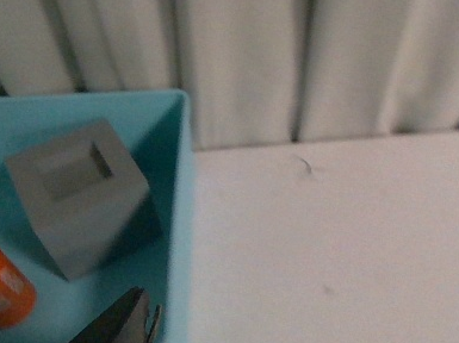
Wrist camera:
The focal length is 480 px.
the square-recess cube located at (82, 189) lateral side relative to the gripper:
left
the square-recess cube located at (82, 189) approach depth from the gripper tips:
0.243 metres
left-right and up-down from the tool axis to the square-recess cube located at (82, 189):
left: 0.166 metres and down: 0.120 metres
